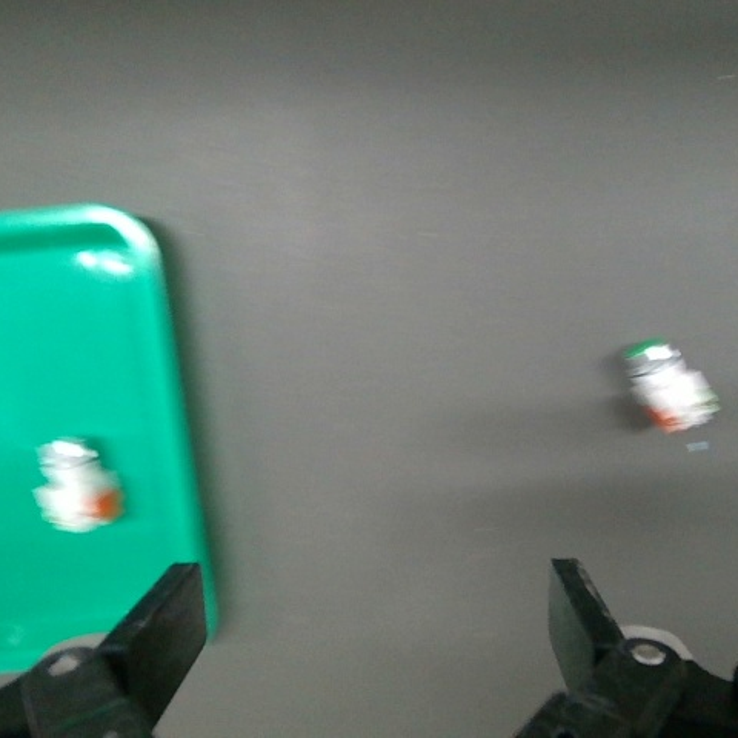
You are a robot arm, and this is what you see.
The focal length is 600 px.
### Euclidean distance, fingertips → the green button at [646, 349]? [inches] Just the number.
12.0

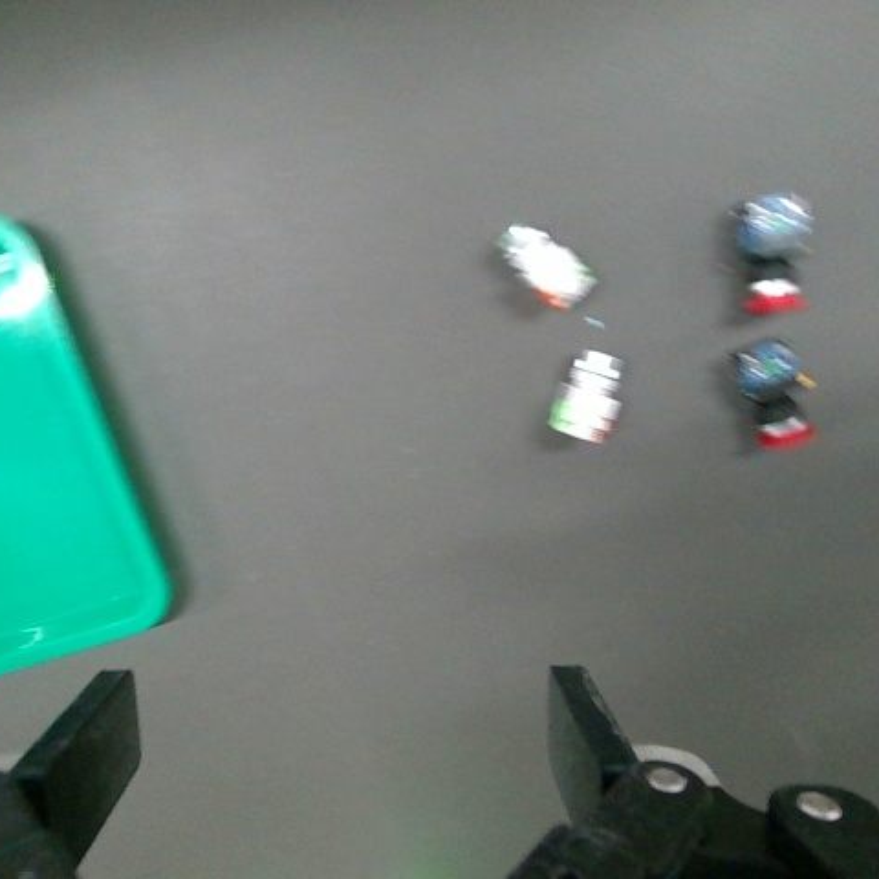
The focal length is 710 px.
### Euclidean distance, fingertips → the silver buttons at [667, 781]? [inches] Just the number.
3.2

